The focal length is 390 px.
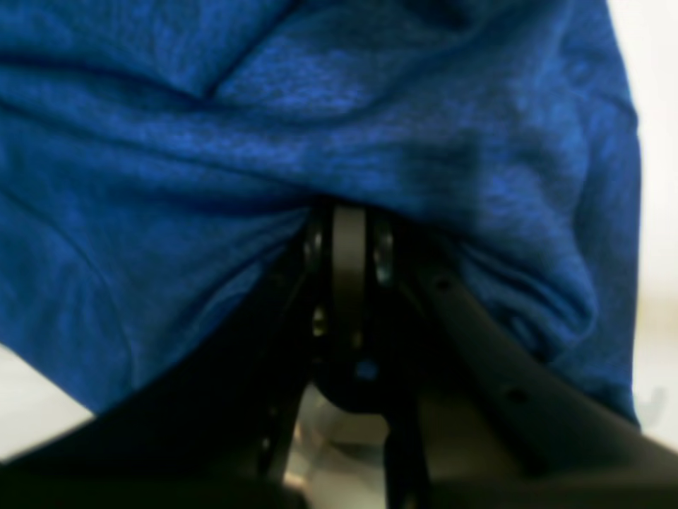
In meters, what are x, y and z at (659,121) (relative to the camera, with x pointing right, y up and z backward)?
(0.080, 0.033, -0.092)

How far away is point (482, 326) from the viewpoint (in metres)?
0.069

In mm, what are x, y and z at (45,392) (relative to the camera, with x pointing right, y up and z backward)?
(-122, -57, -166)

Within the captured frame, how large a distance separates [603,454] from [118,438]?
5.9 centimetres

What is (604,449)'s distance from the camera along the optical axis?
4.6 cm

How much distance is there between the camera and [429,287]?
81mm

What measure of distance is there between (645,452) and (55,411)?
0.668ft

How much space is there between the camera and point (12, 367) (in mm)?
165

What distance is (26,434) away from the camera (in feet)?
0.580

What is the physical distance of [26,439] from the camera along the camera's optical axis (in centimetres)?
17.8

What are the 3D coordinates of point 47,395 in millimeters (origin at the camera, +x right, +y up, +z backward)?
(-121, -59, -166)

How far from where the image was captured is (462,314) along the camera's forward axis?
72 mm

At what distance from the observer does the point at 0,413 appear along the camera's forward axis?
17.5 cm

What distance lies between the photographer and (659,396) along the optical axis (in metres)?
0.110
